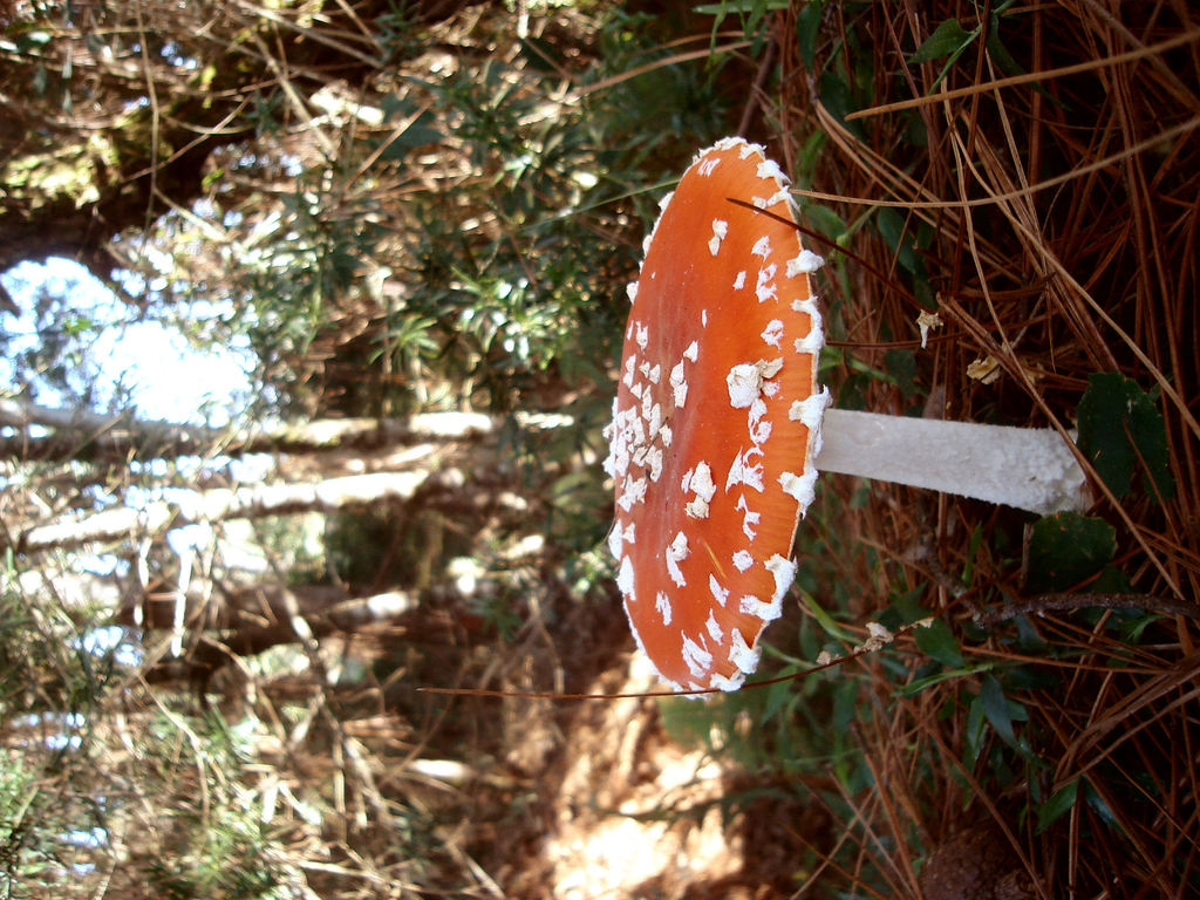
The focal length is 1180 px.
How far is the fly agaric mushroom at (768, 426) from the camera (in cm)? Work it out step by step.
Endpoints: (740, 139), (688, 692)
Real size ≈ 13.7 cm
Size in the image = √((740 − 688)² + (692 − 139)²) = 555 px
Depth = focal length × real size / size in the image = 1180 × 13.7 / 555 = 29.1 cm
